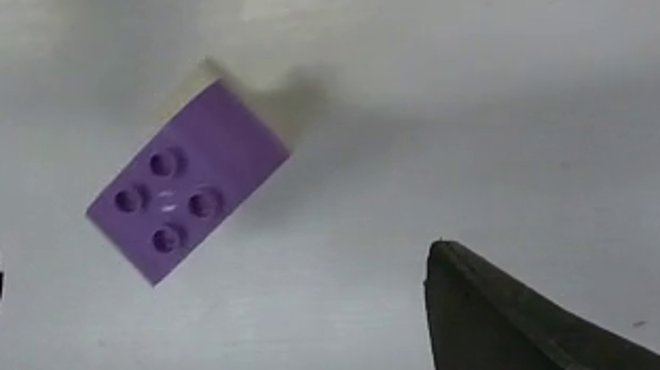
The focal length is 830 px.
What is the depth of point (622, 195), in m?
0.278
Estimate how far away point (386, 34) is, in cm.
28.6
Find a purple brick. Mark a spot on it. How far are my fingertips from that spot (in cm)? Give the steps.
Where the fingertips would meet: pixel (208, 261), depth ~ 14.9 cm
Purple brick: pixel (214, 151), depth ~ 23.2 cm
Forward = object depth - fingertip depth = 23.2 - 14.9 = 8.3 cm
Right of the fingertips ~ -0.1 cm
Down from the fingertips ~ -2.0 cm
Straight-line distance = sqrt(forward**2 + right**2 + down**2) = sqrt(8.3**2 + (-0.1)**2 + (-2.0)**2) = 8.5 cm
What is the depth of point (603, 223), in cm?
28.2
